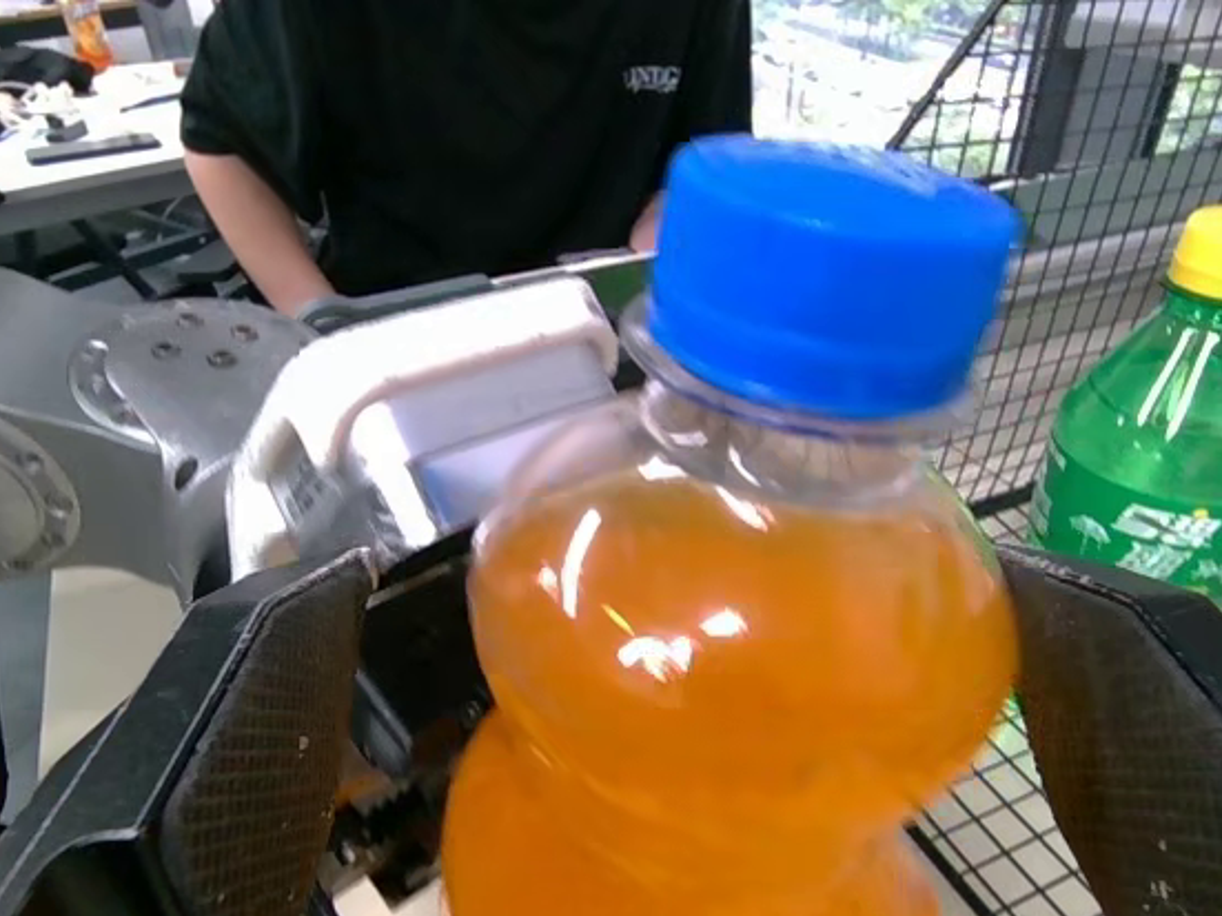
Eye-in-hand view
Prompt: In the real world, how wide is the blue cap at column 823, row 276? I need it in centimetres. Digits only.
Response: 2.7

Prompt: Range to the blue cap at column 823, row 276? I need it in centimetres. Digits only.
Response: 6.3

